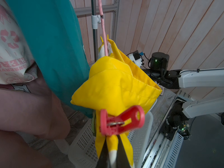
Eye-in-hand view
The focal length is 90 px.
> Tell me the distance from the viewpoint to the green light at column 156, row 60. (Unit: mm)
400 millimeters
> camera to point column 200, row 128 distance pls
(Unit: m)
0.543 meters
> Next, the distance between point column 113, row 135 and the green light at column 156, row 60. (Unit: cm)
39.3 centimeters
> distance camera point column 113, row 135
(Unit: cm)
8.2 centimeters
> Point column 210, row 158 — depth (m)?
0.452 meters
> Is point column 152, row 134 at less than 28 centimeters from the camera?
no
